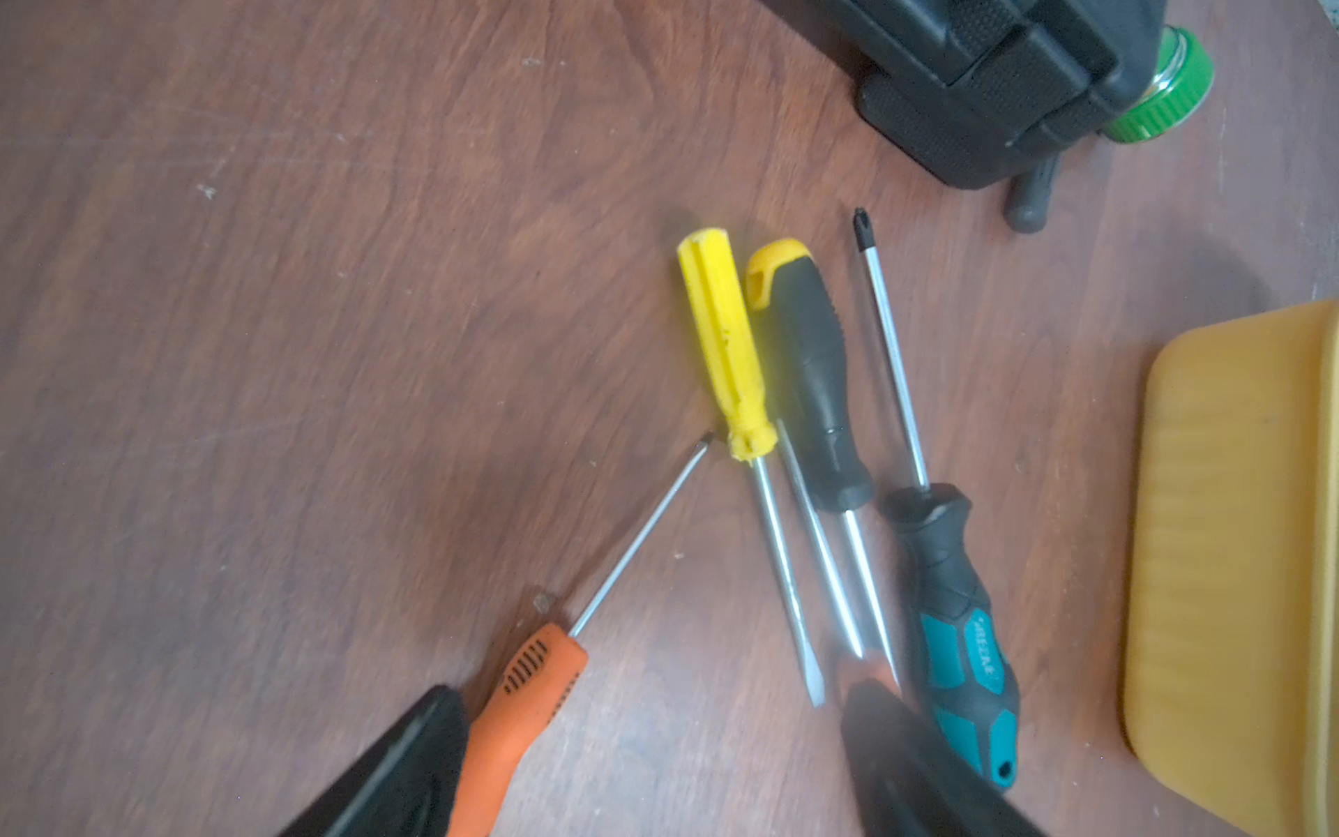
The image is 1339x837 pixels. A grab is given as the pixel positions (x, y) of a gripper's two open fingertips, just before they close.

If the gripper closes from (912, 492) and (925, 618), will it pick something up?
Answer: No

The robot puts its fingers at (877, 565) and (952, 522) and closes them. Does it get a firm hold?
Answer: Yes

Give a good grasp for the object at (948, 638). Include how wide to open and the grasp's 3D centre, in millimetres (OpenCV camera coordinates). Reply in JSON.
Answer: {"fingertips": [[864, 587], [967, 533]], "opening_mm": 57, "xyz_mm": [103, 49, 186]}

